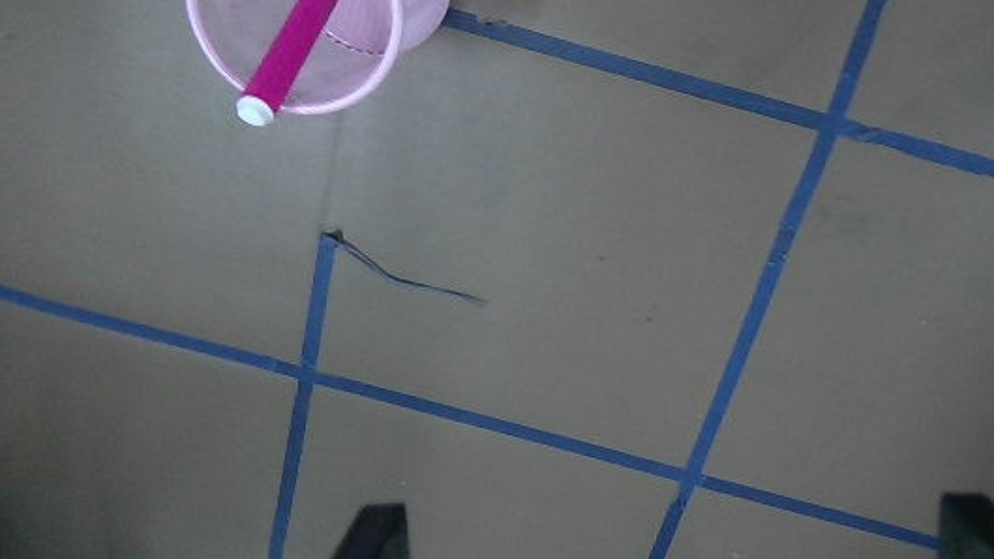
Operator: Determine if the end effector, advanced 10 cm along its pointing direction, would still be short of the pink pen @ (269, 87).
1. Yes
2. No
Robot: 1.
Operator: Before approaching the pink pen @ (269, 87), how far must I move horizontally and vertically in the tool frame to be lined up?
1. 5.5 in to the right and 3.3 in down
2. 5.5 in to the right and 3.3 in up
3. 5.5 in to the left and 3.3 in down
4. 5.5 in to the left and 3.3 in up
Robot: 4.
